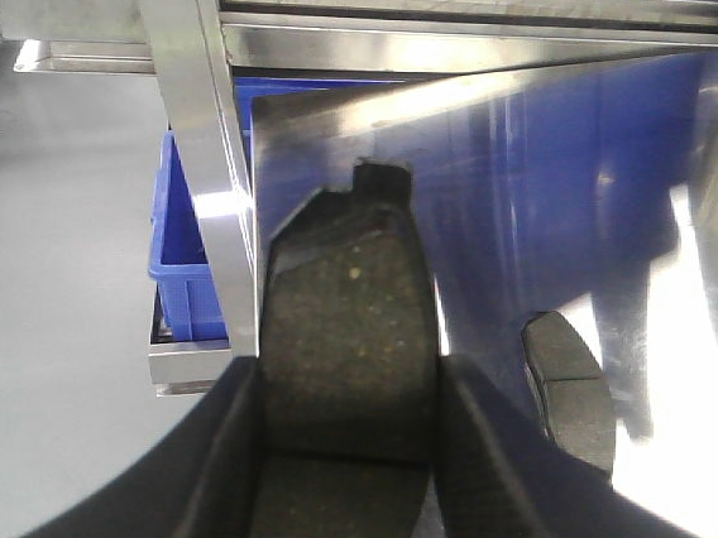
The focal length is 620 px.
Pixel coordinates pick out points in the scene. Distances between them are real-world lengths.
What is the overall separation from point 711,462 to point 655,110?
34.6 cm

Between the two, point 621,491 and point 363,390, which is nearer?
point 363,390

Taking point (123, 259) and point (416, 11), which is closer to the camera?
point (416, 11)

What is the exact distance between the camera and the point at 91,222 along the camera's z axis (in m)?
1.77

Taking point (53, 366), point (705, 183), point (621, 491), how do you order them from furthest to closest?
1. point (53, 366)
2. point (705, 183)
3. point (621, 491)

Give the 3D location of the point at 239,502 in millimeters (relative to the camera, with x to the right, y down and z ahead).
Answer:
(-18, 35, 97)

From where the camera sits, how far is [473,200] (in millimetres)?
476

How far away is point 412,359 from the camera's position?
10.9cm

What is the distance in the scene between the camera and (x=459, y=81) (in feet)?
1.97

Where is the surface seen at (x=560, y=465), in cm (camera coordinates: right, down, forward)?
(2.6, 2.5, 8.2)

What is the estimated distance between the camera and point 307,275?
0.11 meters

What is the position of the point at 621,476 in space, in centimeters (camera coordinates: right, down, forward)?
(13.0, 10.3, 32.1)

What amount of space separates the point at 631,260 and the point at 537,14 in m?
0.33

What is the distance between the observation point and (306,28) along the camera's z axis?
21.88 inches

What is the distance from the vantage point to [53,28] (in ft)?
1.80

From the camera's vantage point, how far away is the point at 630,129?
539 mm

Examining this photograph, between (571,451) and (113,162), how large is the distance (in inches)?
76.08

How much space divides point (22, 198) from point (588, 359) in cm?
189.3

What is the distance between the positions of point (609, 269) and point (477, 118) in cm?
20.0

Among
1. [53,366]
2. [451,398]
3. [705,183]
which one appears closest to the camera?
[451,398]

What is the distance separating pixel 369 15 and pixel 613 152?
0.27 m

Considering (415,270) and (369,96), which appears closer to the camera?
(415,270)

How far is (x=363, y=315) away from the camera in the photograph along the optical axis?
10.8 centimetres
